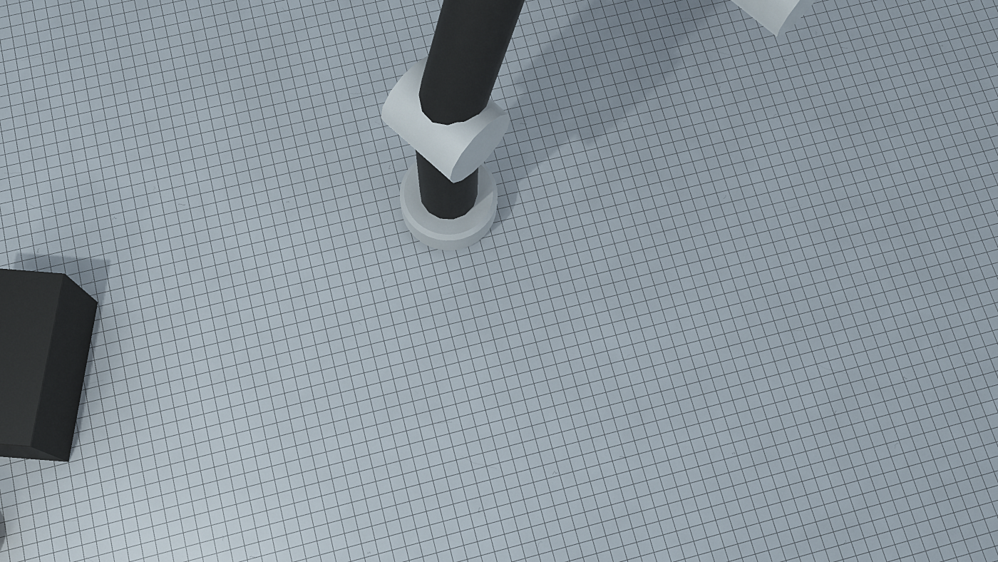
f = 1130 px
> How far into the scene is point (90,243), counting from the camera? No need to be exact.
99 centimetres.
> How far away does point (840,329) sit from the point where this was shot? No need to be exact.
99 centimetres.
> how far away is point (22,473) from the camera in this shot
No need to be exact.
93 centimetres.
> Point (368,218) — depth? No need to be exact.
101 centimetres.
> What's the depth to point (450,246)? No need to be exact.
98 centimetres.
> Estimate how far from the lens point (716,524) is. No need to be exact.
94 centimetres.
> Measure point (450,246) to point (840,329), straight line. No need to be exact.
35 centimetres.
